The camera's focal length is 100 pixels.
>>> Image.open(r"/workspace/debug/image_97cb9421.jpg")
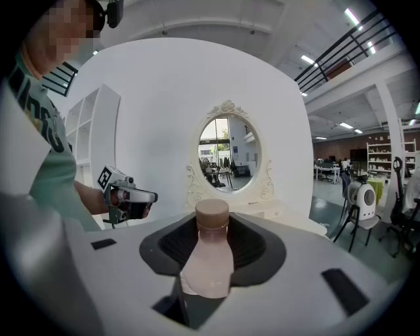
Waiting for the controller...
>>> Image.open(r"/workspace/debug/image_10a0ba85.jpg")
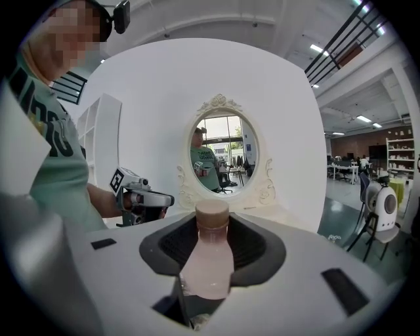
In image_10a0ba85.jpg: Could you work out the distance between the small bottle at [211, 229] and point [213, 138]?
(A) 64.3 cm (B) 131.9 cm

A

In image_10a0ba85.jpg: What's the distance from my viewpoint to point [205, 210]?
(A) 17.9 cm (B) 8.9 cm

B

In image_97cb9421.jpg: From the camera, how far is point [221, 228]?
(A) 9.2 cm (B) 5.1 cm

A

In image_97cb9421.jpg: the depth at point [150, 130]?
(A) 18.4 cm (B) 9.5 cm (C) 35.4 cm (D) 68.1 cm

D

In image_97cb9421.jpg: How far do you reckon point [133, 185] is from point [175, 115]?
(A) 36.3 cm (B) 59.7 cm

B

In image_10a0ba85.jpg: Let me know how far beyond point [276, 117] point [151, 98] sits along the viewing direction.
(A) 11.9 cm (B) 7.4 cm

A

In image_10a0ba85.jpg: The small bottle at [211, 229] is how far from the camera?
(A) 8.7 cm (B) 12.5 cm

A

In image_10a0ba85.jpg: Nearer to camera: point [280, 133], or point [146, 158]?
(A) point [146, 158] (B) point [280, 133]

B

